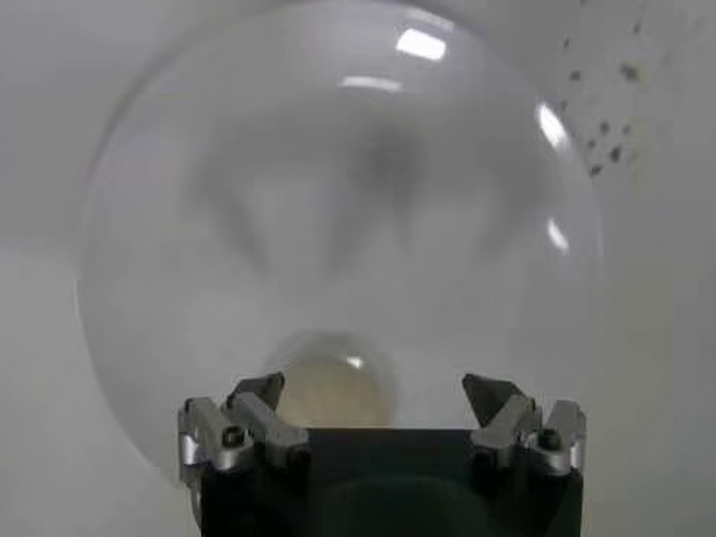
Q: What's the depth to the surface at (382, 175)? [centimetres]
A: 30.1
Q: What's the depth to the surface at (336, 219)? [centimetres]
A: 29.9
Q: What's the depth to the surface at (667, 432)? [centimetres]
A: 36.0
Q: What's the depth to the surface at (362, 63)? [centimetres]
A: 28.5
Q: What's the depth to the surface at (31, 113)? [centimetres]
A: 27.1
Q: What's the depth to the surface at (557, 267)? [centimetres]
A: 31.7
